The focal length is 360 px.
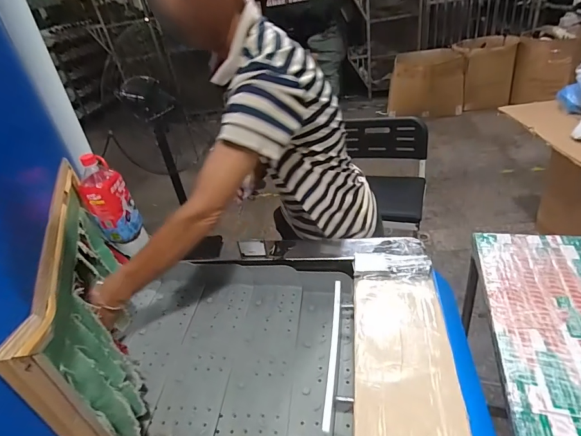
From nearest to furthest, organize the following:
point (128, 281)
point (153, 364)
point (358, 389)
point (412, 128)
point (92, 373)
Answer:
point (92, 373)
point (358, 389)
point (128, 281)
point (153, 364)
point (412, 128)

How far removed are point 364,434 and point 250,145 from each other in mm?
490

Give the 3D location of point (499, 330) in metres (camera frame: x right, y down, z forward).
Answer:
(0.420, 0.227, 0.730)

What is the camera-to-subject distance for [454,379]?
574 mm

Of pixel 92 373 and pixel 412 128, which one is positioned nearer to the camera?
pixel 92 373

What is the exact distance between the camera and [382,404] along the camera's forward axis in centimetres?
55.7

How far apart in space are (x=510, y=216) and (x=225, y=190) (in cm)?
207.0

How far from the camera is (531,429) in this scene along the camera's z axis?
570 millimetres

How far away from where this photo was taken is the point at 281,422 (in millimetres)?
622

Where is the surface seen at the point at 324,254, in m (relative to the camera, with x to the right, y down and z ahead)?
(0.083, 0.088, 0.881)

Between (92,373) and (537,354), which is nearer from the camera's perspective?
(92,373)

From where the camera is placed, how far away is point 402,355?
623 mm

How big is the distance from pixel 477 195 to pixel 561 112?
0.785m

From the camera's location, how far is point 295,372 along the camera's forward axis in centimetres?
69.6

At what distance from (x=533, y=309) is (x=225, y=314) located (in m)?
0.655

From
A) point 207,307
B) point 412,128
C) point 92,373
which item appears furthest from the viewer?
point 412,128

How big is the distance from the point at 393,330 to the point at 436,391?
0.411 ft

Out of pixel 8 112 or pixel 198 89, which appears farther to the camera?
pixel 198 89

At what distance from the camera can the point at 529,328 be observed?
72.0cm

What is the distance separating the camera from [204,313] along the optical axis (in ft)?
2.728

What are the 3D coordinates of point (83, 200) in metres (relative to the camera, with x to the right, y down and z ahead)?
(-0.468, -0.040, 0.821)

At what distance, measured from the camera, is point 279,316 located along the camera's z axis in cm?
80.9

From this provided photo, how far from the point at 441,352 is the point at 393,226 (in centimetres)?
167.6
